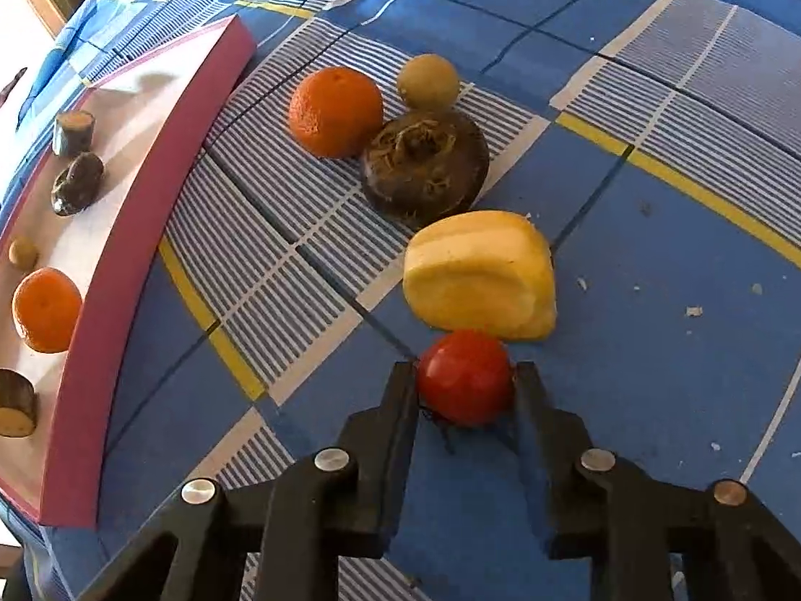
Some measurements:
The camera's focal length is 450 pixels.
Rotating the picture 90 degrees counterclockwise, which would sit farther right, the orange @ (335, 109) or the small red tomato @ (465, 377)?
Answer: the small red tomato
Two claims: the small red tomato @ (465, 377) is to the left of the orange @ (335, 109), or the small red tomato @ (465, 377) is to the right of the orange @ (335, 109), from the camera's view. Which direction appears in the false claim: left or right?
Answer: left
